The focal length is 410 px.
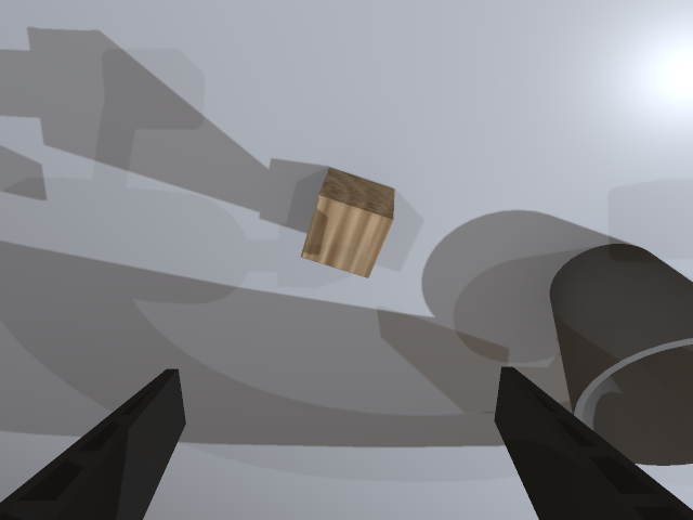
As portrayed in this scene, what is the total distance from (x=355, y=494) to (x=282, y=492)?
69mm

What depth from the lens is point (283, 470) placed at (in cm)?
35.7

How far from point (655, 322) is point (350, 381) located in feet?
0.600

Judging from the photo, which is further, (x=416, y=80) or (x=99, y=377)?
(x=99, y=377)

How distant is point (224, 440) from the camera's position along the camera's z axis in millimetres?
340

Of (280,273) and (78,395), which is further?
(78,395)

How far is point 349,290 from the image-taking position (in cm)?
23.7

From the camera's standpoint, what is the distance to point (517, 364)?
0.834 feet

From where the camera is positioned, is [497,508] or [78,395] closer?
[78,395]

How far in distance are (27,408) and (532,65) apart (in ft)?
1.443

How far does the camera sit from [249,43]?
16.9cm

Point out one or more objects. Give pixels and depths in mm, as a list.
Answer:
- cup [618,328]: 155 mm
- block [349,223]: 174 mm

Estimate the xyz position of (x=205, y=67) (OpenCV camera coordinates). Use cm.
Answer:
(-6.1, -8.3, 17.7)

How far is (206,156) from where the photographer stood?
20.0 cm

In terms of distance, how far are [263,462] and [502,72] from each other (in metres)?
0.339

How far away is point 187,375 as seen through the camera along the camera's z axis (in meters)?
0.297

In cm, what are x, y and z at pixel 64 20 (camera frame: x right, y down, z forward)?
(-11.8, -10.1, 17.2)

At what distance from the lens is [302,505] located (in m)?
0.389
